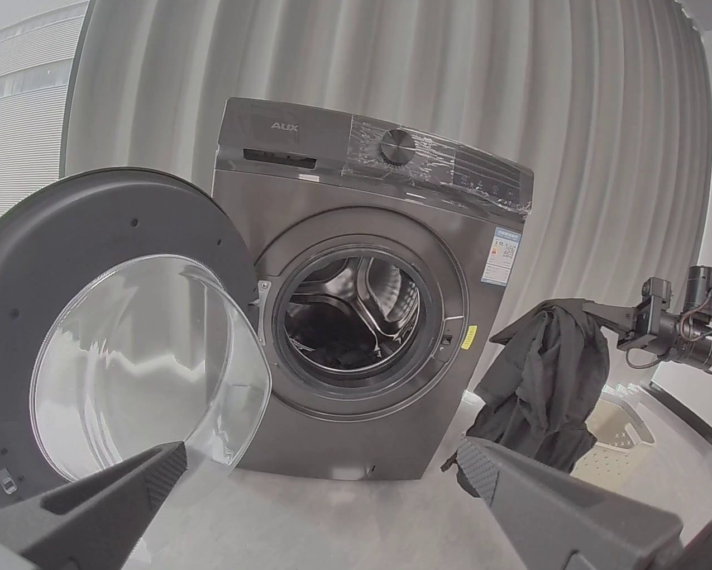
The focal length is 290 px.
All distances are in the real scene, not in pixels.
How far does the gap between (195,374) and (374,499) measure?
611mm

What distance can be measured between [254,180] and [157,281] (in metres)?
0.256

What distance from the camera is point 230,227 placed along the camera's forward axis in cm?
35.3

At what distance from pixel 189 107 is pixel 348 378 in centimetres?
87.5

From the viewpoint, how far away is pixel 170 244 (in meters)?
0.262

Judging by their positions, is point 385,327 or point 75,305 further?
point 385,327

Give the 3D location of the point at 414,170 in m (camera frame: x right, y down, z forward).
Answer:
(0.100, -0.190, 0.469)

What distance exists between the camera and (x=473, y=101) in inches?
33.82

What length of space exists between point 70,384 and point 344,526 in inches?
26.15

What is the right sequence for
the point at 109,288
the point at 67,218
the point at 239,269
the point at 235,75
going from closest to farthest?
the point at 67,218 → the point at 109,288 → the point at 239,269 → the point at 235,75

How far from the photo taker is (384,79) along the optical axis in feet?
2.728

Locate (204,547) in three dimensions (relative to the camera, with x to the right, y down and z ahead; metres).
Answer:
(-0.296, 0.545, 0.409)

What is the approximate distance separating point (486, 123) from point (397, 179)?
0.723m

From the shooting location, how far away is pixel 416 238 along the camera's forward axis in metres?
0.520

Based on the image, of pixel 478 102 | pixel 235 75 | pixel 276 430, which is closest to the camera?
pixel 276 430

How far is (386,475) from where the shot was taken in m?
0.693

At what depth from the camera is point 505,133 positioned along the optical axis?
35.37 inches

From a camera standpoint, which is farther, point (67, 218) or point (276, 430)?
point (276, 430)

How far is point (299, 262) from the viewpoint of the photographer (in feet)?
1.649

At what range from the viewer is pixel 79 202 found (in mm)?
159

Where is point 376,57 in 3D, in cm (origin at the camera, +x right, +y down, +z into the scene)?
(8.7, -75.2, 82.5)

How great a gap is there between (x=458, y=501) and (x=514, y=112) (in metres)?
1.232

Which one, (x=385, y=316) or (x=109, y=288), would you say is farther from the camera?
(x=385, y=316)
